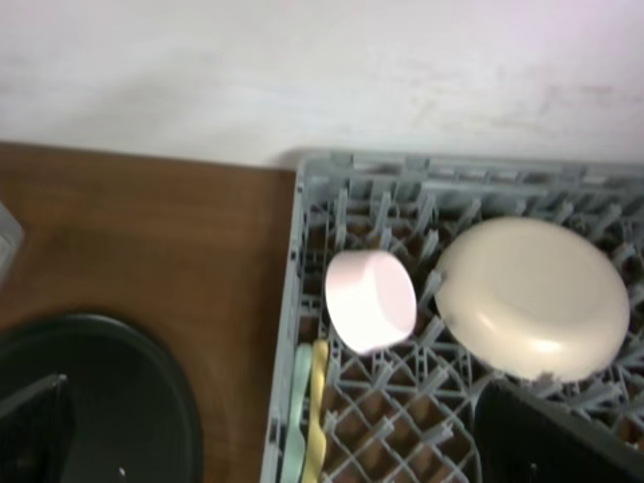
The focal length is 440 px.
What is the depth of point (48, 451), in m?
0.09
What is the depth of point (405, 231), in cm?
60.8
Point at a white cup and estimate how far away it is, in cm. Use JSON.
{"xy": [369, 286], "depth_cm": 45.6}
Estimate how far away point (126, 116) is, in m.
0.66
